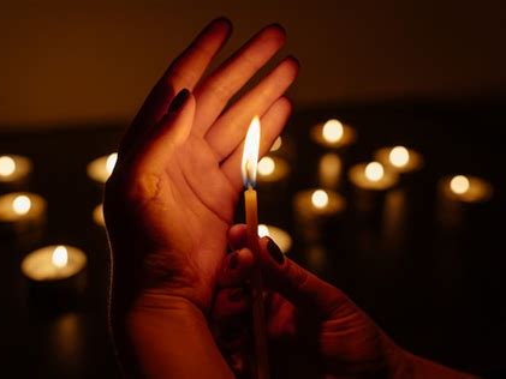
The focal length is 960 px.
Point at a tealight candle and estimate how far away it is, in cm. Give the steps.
Position in the image: (55, 270)
Opposite edges: (22, 268), (84, 272)
Apparent size = sqrt((84 - 22)^2 + (272 - 268)^2) = 62 px
Real size ≈ 3.8 cm
Distance from the camera = focal length * real size / apparent size = 960 * 3.8 / 62 = 58.8 cm
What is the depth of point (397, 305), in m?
0.59
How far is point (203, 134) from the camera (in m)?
0.58
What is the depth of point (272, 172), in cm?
69.4
